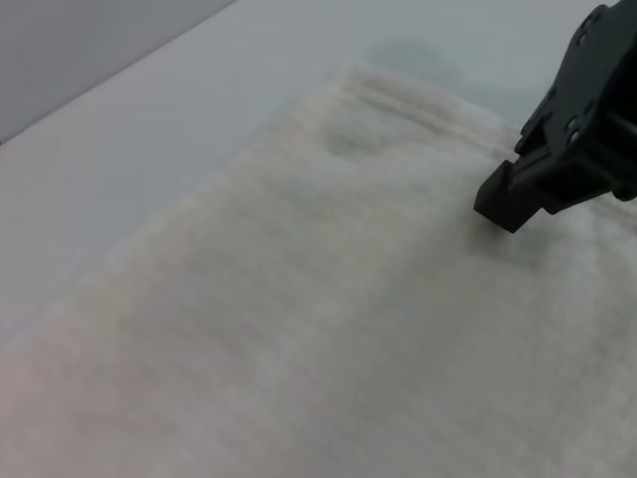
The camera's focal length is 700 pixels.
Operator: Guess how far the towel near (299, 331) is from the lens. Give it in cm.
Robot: Estimated at 26.4 cm.
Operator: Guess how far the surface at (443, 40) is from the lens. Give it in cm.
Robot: Estimated at 38.5 cm.
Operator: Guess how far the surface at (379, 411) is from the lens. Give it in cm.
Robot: Estimated at 24.1 cm.
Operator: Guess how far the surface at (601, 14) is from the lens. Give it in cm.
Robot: Estimated at 24.0 cm.
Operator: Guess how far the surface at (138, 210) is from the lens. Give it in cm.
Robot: Estimated at 31.2 cm.
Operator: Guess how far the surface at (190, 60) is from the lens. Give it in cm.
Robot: Estimated at 38.6 cm.
